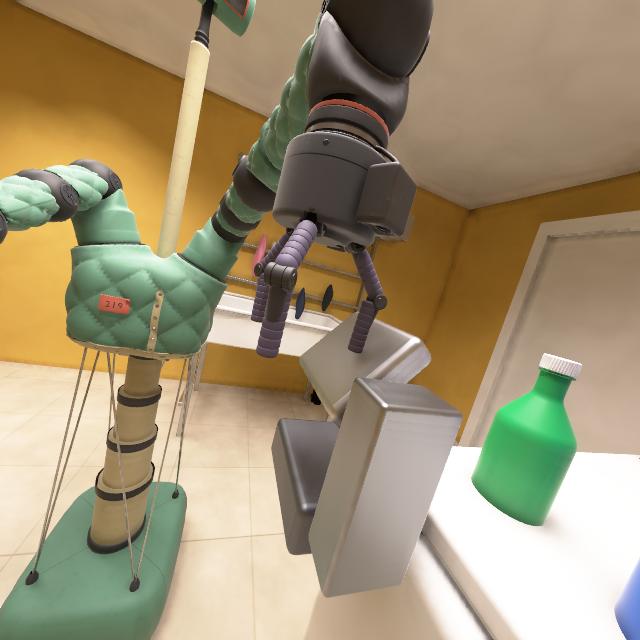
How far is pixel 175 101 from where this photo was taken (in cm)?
208.0

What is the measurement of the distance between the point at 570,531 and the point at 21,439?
235.2 cm

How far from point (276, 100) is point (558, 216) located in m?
2.53

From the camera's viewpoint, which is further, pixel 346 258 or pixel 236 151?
pixel 346 258

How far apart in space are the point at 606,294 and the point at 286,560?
247.9 cm

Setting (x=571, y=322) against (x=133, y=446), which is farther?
(x=571, y=322)

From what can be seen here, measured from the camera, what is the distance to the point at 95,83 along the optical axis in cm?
192.3

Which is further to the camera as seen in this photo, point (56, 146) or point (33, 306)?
point (33, 306)

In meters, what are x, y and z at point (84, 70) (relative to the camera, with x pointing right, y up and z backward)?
(-1.737, 1.840, -1.891)

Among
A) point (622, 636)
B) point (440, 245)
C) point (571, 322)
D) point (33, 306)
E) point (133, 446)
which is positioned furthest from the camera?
point (440, 245)

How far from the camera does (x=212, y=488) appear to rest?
58.05 inches

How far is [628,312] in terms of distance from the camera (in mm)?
1586

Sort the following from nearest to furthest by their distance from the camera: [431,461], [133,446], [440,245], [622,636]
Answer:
1. [431,461]
2. [622,636]
3. [133,446]
4. [440,245]

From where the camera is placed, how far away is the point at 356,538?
15.1 cm

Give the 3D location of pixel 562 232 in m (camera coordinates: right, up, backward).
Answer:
(1.846, 0.666, -1.952)

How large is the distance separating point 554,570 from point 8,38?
11.570 ft

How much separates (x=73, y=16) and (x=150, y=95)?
0.51 metres

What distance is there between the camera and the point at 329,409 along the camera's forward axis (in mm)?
206

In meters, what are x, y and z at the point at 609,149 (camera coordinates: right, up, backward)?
(1.862, 1.097, -1.649)

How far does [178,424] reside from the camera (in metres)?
1.78

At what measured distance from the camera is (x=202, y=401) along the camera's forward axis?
7.543 ft

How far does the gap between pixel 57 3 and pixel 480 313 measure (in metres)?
4.04

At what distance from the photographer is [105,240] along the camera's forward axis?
686 mm
